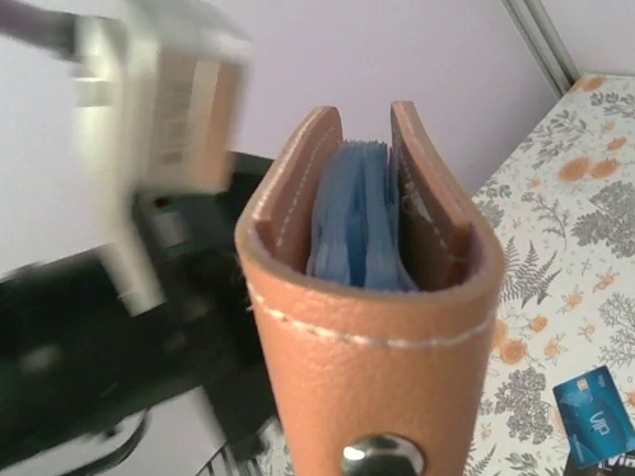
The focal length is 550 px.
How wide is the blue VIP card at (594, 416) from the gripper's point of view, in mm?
53 mm
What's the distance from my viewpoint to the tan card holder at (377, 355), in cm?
4.0 cm
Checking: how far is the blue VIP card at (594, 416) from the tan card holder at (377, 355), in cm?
48.3 cm
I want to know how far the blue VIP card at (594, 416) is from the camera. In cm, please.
47.5 cm
